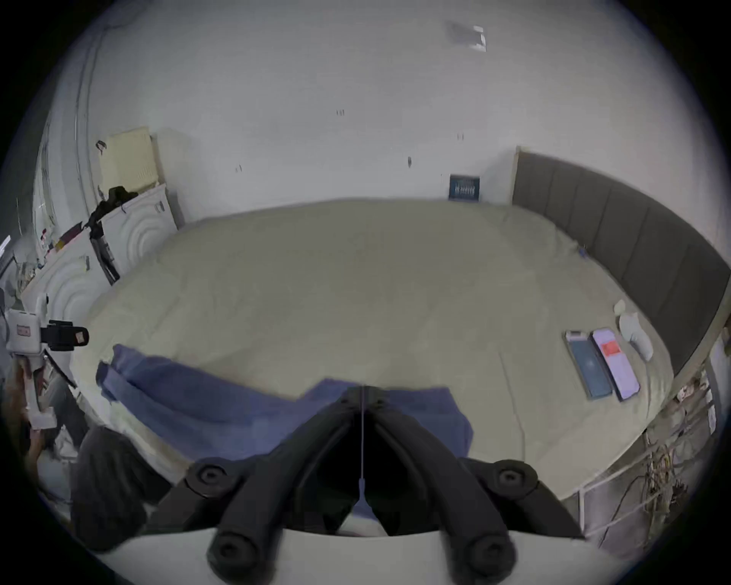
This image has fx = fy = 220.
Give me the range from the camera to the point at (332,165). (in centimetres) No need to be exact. 101 cm
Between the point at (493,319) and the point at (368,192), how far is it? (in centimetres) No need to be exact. 95 cm
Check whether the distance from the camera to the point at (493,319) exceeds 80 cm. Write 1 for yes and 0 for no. 0
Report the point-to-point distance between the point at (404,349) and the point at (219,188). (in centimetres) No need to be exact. 143 cm
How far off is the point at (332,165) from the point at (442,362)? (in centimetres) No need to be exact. 108 cm
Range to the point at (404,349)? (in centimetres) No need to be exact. 34 cm
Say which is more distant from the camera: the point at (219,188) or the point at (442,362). the point at (219,188)
